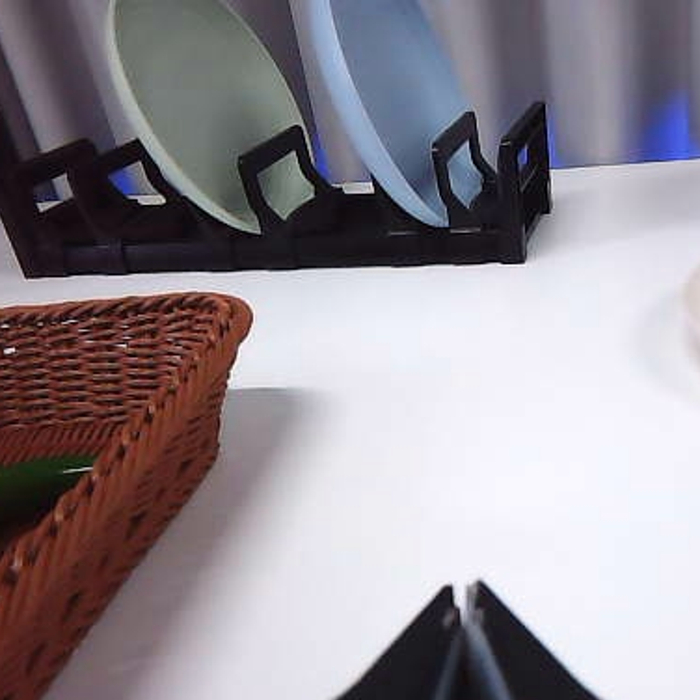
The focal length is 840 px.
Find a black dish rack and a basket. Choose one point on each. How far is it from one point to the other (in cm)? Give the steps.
Black dish rack: at (97, 231), depth ≈ 64.7 cm
Basket: at (118, 380), depth ≈ 40.2 cm
Offset in the image plane ≈ 17.6 cm
Depth offset = 64.7 − 40.2 = 24.5 cm
Distance = √(offset in the image plane² + depth offset²) = √(17.6² + 24.5²) = 30.2 cm
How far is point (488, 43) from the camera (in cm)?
70.6
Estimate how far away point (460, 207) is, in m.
0.565
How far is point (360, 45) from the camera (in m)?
0.566
